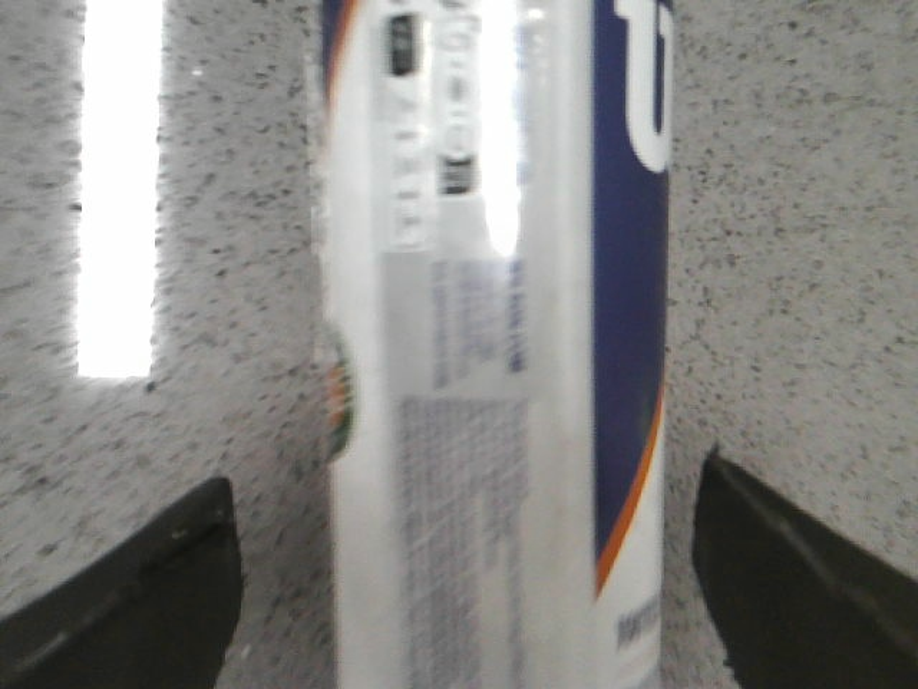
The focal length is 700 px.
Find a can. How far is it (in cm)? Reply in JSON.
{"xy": [495, 164], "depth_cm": 8.4}
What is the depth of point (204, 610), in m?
0.100
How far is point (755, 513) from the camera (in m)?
0.094
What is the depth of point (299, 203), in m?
0.182
